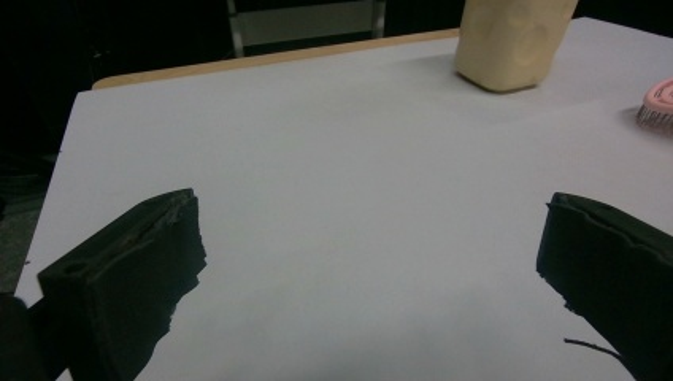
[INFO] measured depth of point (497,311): 6.7 inches
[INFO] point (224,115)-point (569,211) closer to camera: point (569,211)
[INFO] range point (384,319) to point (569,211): 4.3 inches
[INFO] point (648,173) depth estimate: 10.2 inches
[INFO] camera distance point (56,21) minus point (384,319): 35.1 inches
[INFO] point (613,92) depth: 14.7 inches
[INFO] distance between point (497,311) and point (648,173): 7.7 inches
